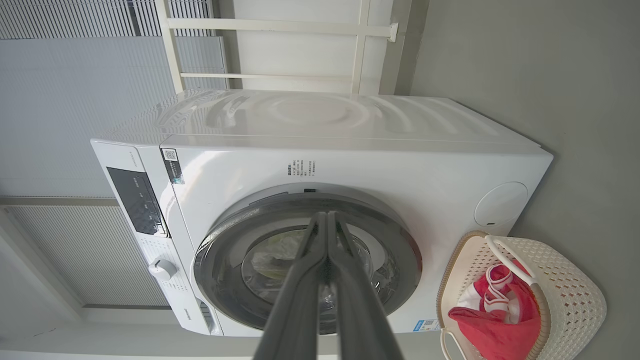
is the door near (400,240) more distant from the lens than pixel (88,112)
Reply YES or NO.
NO
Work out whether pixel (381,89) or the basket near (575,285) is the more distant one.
pixel (381,89)
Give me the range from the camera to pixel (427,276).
~55.1 centimeters
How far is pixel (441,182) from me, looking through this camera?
~40.9 centimeters
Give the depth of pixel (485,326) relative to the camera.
~39.4 centimeters
